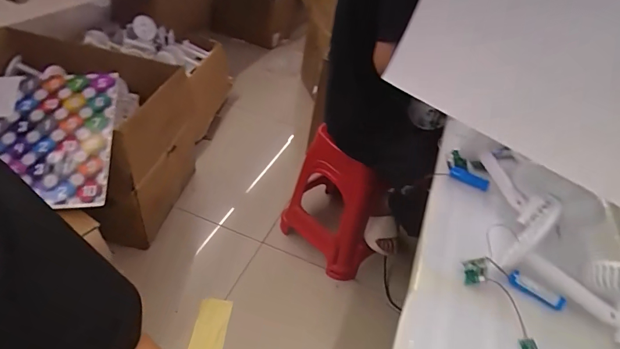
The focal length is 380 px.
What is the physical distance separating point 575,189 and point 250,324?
115.4 centimetres

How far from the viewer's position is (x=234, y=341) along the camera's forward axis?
1369 mm

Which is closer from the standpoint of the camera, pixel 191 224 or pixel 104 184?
pixel 104 184

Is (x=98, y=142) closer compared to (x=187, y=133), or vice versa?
(x=98, y=142)

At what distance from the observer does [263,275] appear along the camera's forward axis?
1.56 meters

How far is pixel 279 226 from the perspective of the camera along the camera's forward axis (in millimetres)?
1571

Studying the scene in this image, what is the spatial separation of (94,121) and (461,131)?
38.51 inches

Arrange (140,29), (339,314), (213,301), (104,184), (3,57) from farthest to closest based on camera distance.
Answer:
(140,29), (3,57), (339,314), (213,301), (104,184)

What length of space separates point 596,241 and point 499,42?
1.223 feet

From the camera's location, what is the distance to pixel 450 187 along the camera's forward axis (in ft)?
2.17

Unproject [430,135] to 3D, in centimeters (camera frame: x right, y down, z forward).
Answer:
(39.4, -12.7, 125.9)

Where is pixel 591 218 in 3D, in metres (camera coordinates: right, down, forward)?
(0.409, 0.065, 0.557)

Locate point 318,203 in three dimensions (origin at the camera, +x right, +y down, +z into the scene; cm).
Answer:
(4.0, 13.8, 181.0)

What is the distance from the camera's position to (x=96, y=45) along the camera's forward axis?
1.76 metres

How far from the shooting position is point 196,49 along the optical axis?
2492 mm

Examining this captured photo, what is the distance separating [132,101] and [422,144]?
1.13 m

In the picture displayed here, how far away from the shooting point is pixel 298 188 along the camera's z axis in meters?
1.46

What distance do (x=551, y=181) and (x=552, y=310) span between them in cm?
18.6

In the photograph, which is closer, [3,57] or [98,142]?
[98,142]

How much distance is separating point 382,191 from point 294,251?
17.66 inches

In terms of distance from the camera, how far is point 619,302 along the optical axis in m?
0.45

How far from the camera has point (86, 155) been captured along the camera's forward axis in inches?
42.16

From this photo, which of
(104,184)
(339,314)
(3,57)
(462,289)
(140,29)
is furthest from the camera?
(140,29)
